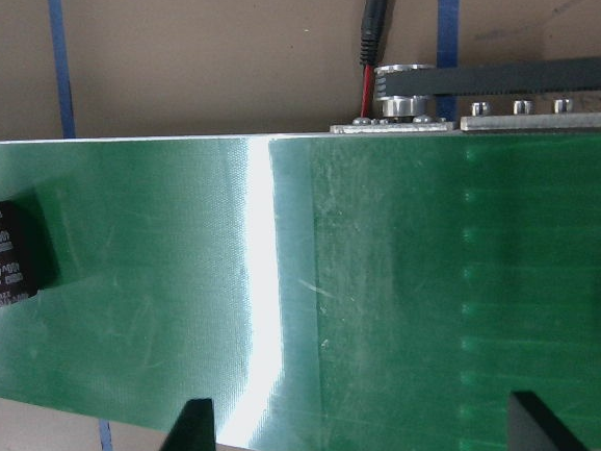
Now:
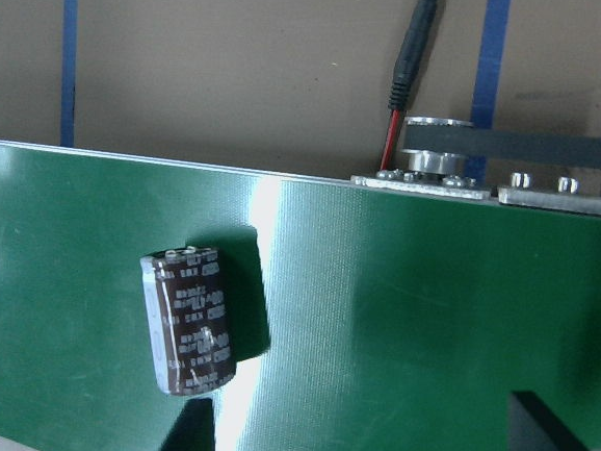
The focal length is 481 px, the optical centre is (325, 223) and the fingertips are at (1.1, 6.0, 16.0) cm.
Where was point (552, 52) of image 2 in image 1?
out of view
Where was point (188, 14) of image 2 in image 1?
[165, 1]
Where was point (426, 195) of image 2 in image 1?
[397, 133]
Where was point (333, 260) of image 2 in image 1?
[321, 209]
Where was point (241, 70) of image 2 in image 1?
[221, 47]
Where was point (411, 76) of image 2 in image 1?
[377, 32]
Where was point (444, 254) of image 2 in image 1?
[420, 186]
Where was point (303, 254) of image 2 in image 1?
[293, 206]
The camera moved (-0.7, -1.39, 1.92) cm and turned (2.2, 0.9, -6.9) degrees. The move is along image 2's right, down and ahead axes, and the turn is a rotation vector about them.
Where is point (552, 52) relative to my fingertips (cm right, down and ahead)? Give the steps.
Same point in image 1: out of view, so can't triangulate
Depth ≈ 21.0 cm
Right of the camera = (x - centre x) * depth / focal length = (552 - 325) * 21.0 / 481 = 9.9 cm
Down from the camera = (y - centre y) * depth / focal length = (52 - 223) * 21.0 / 481 = -7.5 cm
Offset = (right, down, depth) - fingertips = (9.9, -7.5, 21.0) - (1.1, 6.0, 16.0) = (8.8, -13.5, 5.0) cm
Between the fingers? no
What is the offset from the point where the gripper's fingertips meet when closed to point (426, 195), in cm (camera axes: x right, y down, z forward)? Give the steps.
Same point in image 1: (397, 133)
Lens distortion: small
Without the rotation = (397, 133) rotated by (-2.2, -0.9, 6.9) degrees = (398, 161)
Disparity in y = 161 - 195 = -34 px
Pixels from centre = 161 - 223 = -62 px
Depth = (focal length * move down - pixels from centre * move ahead) / disparity = (481 * (-1.39) - (-62) * 1.92) / (-34) = (-668.59 - (-119.04)) / (-34) = -549.55 / (-34) = 16.2 cm
Right of the camera = (x - centre x) * depth / focal length = (426 - 325) * 16.2 / 481 = 3.4 cm
Down from the camera = (y - centre y) * depth / focal length = (195 - 223) * 16.2 / 481 = -0.9 cm
Offset = (right, down, depth) - fingertips = (3.4, -0.9, 16.2) - (1.1, 6.0, 16.0) = (2.3, -6.9, 0.2) cm
Between the fingers? no
